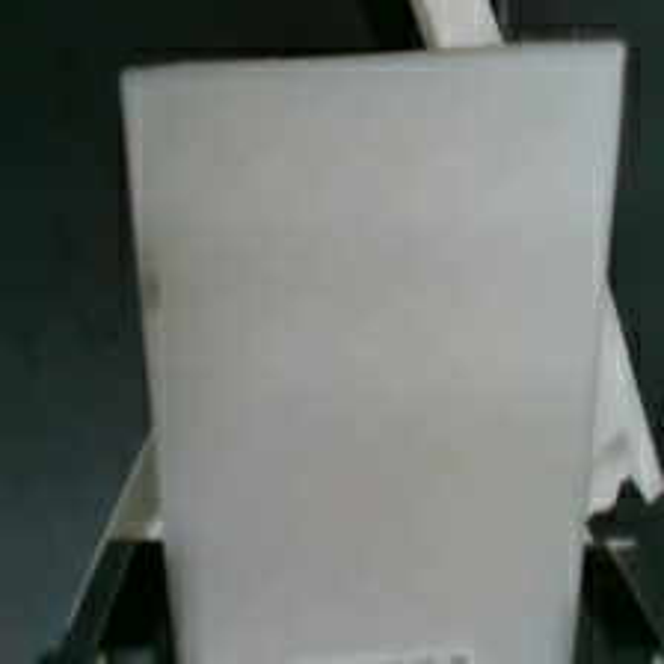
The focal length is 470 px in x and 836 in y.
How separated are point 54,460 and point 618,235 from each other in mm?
292

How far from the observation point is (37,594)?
260mm

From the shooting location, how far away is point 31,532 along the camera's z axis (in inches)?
9.99

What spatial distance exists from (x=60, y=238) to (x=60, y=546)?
0.319 feet

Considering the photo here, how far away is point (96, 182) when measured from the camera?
0.222m

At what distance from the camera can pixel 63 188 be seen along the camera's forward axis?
8.76 inches

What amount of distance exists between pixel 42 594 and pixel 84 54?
168 millimetres

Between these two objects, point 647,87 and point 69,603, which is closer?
point 647,87

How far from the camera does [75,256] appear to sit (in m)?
0.229

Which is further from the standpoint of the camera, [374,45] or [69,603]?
[69,603]

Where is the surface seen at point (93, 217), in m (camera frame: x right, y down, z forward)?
(-0.117, -0.029, 0.225)

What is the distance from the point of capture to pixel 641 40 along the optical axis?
0.213 meters

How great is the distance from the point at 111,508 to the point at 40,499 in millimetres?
38

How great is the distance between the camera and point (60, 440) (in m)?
0.245

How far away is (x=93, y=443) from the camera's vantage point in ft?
0.804

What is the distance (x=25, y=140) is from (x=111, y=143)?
40mm

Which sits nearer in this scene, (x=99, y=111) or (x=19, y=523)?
(x=99, y=111)

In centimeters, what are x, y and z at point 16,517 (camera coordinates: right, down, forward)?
(-17.3, 5.8, 25.2)

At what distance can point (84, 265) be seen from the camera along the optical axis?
22.9 centimetres

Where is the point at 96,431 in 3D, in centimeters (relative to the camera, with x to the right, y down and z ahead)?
(-12.5, 3.1, 24.4)

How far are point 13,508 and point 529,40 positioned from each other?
293 millimetres
